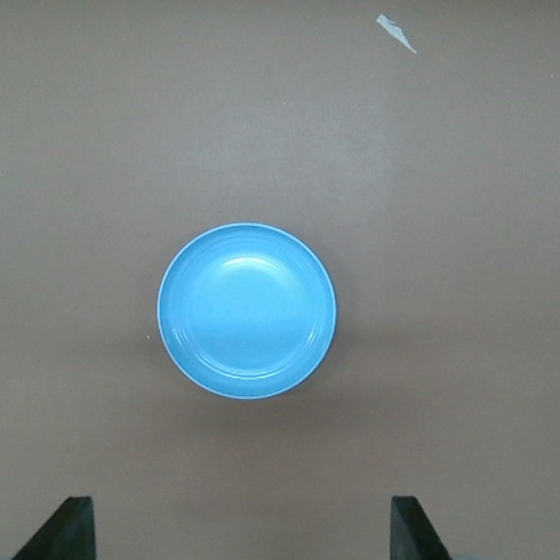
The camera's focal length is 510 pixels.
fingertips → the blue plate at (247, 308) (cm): 41.6
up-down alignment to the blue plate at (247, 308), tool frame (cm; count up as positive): 3.6
